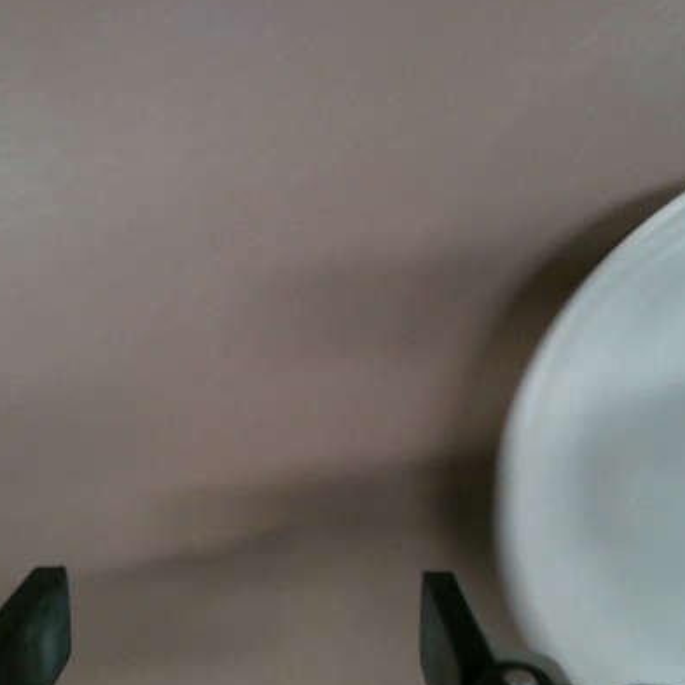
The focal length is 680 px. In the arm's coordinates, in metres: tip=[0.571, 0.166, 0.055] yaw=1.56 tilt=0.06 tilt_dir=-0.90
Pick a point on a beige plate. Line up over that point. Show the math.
Beige plate: pixel (640, 449)
Where the gripper would land: (268, 499)
Error right in the picture ≈ 0.118 m
Error up in the picture ≈ 0.017 m
Picture right, in the arm's axes = (cos(yaw), sin(yaw)) = (cos(1.56), sin(1.56)) = (0.011, 1.000)
Picture up, in the arm's axes = (-sin(yaw), cos(yaw)) = (-1.000, 0.011)
Move = error right · picture right + error up · picture up = 0.118 · (0.011, 1.000) + 0.017 · (-1.000, 0.011) = (-0.016, 0.118) m
Target = tip + move = (0.571, 0.166) + (-0.016, 0.118) = (0.555, 0.284) m
Distance to move = √((-0.016)² + 0.118²) = 0.119 m
Already lined up (within 0.02 m)? 0.119 ≥ 0.02, so no
